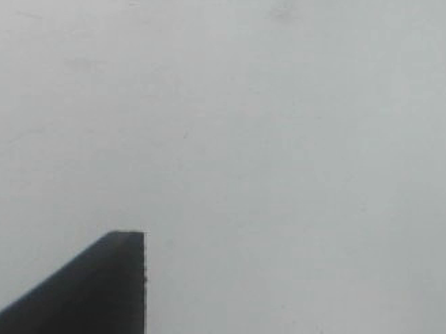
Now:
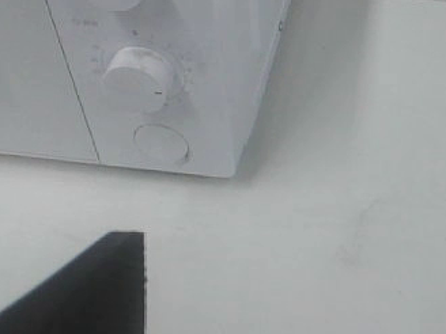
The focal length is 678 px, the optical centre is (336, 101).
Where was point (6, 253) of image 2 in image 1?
out of view
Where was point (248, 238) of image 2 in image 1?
[192, 8]
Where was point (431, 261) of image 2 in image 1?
[353, 13]
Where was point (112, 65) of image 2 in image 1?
out of view
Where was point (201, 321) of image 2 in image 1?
[157, 66]
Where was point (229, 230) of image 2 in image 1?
[175, 3]
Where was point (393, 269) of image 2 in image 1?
[320, 21]
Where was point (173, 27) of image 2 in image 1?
out of view
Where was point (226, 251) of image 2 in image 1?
[174, 19]
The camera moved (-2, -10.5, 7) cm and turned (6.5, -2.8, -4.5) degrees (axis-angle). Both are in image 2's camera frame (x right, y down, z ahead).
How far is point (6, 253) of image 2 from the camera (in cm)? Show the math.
Match in image 1: out of view, so can't triangulate
Depth by eye ≈ 42.0 cm
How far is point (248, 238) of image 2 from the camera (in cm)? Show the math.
Match in image 1: (192, 8)
Lens distortion: small
Corrected for the turn = (192, 8) rotated by (-6.5, 2.8, 4.5) degrees = (232, 76)
Disparity in y = 76 − 238 = -162 px
Pixels from centre = 76 − 101 = -25 px
Depth = (focal length × move down − pixels from centre × move ahead) / disparity = (678 × (-10.5) − (-25) × 7) / (-162) = (-7119 − (-175)) / (-162) = -6944 / (-162) = 42.9 cm
